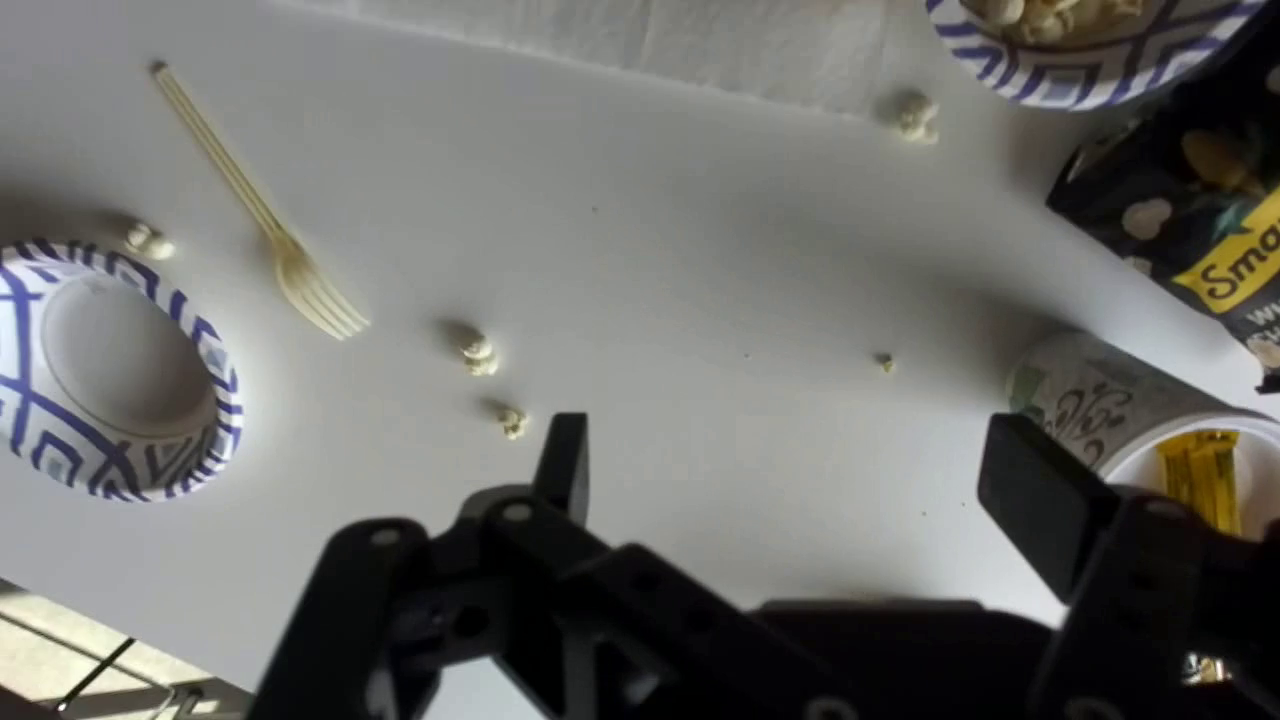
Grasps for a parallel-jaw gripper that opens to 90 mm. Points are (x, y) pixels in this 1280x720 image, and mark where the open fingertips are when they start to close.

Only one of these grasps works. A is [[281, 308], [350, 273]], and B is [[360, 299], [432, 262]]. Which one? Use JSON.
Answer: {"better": "A", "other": "misses"}

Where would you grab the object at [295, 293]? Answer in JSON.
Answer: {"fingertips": [[286, 307], [344, 272]]}

